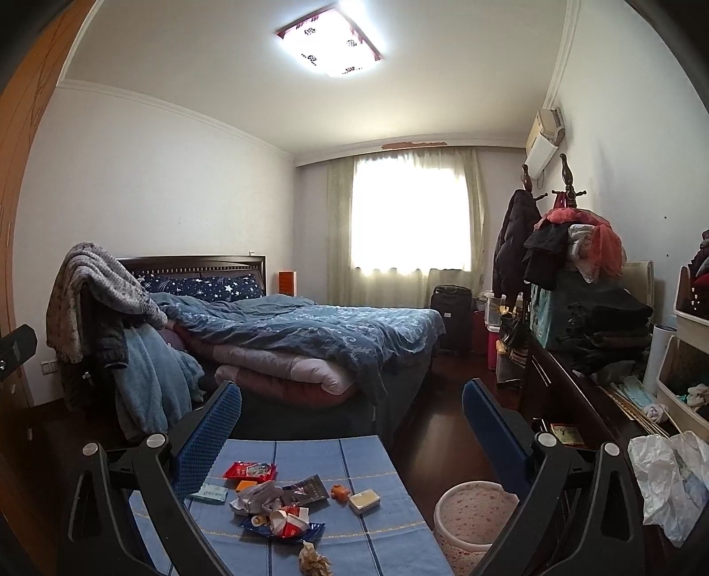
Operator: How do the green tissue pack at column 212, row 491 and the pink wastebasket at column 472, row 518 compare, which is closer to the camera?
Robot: The green tissue pack
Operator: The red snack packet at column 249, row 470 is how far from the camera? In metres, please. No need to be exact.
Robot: 0.48 metres
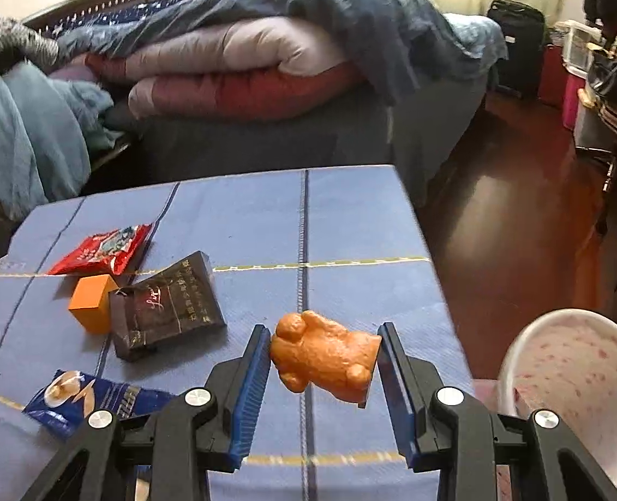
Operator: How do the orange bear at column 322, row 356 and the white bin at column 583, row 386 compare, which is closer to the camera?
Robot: The orange bear
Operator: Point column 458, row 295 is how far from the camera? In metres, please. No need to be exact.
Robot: 0.85 metres
